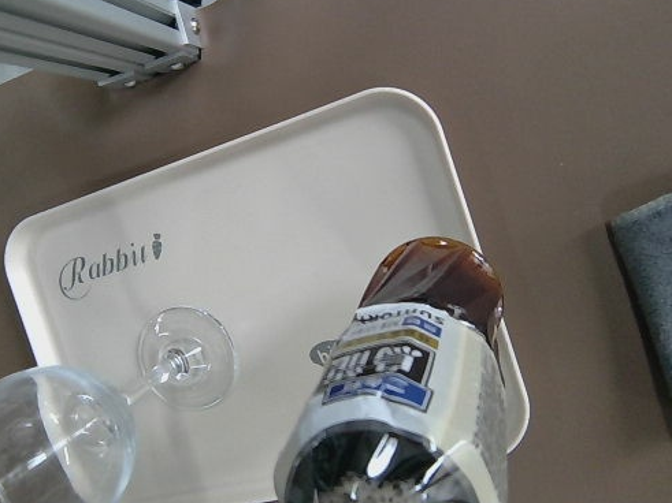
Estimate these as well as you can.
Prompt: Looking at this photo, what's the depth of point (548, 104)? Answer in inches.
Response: 13.5 in

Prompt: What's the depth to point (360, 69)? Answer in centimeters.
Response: 36.1 cm

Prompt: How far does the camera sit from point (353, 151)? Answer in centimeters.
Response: 36.8 cm

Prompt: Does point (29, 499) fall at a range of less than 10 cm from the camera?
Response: no

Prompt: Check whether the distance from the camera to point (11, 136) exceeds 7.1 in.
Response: yes

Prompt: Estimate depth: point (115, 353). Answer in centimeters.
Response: 42.7 cm

